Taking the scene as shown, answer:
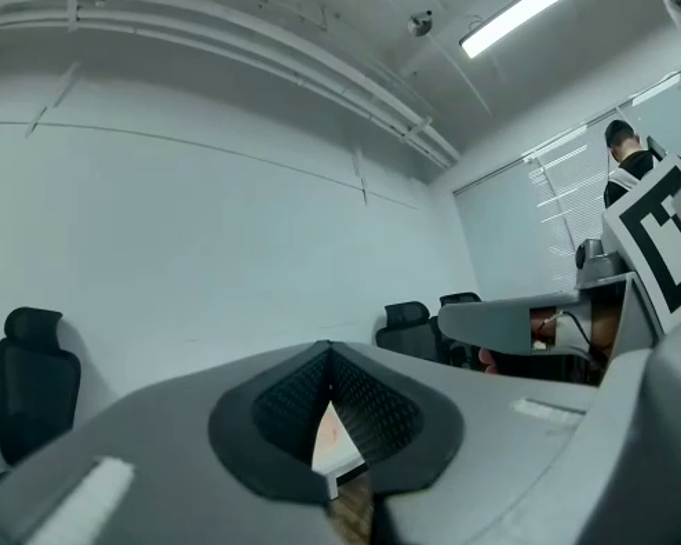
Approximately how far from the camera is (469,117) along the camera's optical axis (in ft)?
6.43

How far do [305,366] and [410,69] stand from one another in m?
2.86

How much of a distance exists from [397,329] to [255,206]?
3.960ft

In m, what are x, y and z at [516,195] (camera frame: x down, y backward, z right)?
(-0.758, -1.750, 1.890)

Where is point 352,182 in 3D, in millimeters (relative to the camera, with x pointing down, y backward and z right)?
(-758, -1654, 104)

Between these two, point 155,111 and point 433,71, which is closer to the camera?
point 155,111

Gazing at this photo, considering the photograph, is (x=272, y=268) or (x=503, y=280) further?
(x=503, y=280)

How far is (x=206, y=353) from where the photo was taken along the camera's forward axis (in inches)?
32.58

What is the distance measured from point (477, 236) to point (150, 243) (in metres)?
2.84

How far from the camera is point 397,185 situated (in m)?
2.09

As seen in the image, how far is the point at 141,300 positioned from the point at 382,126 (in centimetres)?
211.7

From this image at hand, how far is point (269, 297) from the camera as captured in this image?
106.6cm

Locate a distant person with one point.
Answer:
[626,155]

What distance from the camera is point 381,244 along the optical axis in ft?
5.55

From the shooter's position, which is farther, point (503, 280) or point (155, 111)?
point (503, 280)

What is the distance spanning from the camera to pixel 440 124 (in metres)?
2.24

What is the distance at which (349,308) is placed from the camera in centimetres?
136.6

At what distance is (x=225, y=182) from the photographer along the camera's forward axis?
39.85 inches
